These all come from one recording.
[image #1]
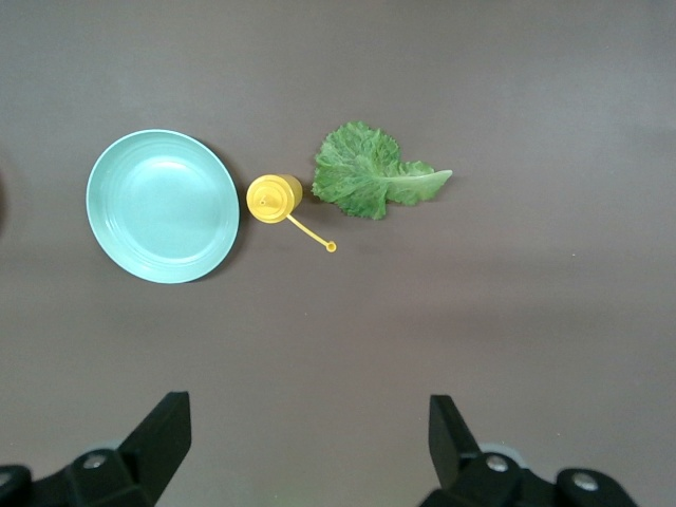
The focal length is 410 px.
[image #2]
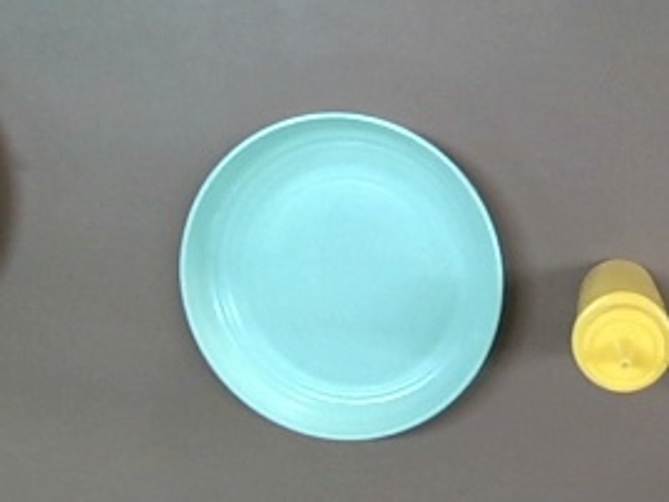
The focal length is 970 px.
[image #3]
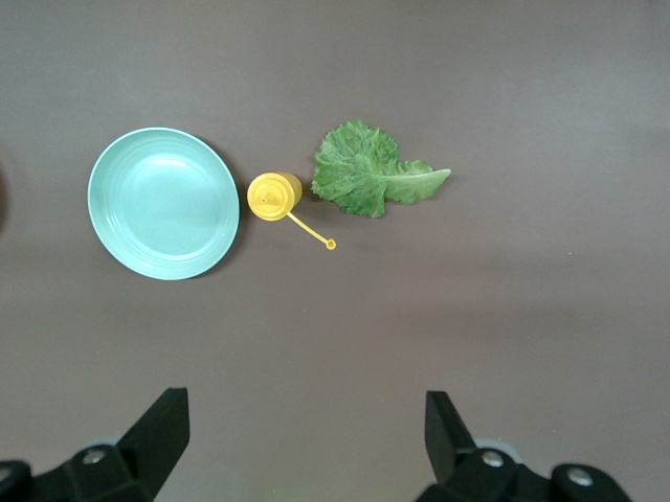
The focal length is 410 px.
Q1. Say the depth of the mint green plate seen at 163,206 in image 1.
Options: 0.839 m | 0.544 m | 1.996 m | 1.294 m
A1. 0.544 m

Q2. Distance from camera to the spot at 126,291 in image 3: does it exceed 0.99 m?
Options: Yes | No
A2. No

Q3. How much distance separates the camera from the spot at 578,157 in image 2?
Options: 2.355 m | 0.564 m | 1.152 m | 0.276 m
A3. 0.564 m

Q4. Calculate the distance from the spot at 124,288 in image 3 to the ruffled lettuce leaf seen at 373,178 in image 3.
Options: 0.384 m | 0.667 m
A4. 0.384 m

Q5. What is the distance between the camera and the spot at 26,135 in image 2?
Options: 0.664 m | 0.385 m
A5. 0.664 m

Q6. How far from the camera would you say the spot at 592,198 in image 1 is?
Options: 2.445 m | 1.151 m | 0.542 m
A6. 0.542 m

